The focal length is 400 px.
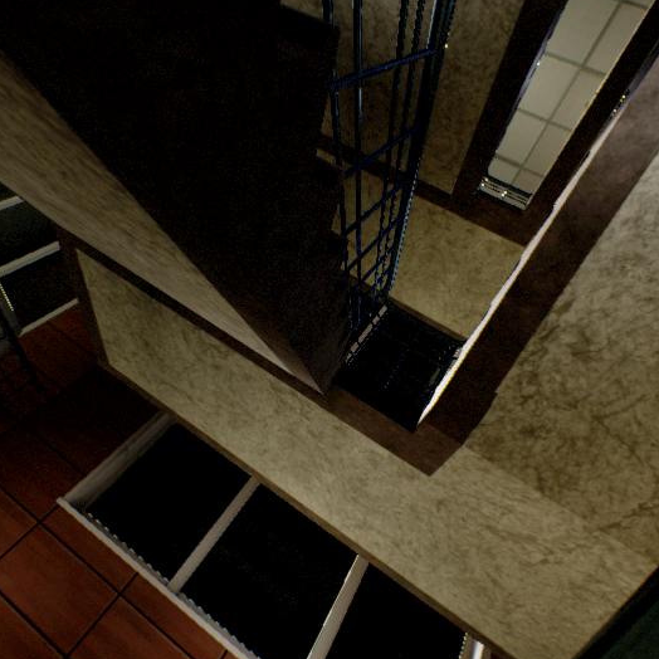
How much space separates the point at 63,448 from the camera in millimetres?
4025

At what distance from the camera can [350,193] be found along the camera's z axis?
5746 mm

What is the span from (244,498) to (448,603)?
215 cm

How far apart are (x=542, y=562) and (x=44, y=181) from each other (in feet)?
10.7

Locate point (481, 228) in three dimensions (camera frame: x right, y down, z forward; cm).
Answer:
(190, -126, 512)

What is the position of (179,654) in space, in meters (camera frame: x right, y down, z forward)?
(-1.22, 2.63, 3.20)

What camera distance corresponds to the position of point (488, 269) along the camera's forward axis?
5380 mm

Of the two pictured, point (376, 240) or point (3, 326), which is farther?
point (3, 326)

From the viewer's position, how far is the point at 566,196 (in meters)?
2.06

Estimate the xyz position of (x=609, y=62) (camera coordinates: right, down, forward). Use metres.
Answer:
(5.12, -4.89, 7.55)

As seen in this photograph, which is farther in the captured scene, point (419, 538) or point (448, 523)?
point (419, 538)

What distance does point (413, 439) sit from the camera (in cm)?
252

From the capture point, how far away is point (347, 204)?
587 centimetres

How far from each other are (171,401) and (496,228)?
14.2 feet

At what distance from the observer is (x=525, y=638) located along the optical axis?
10.7 ft

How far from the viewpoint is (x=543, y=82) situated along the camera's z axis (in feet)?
26.8

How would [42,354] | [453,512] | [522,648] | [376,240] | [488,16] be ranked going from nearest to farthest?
[376,240], [453,512], [488,16], [522,648], [42,354]

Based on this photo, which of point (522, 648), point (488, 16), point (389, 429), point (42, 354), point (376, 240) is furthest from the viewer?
point (42, 354)

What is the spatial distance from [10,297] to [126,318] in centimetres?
296

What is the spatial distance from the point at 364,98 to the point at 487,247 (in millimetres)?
2341

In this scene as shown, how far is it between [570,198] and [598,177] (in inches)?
5.5

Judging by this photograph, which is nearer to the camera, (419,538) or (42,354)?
(419,538)

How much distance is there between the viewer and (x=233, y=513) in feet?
13.4
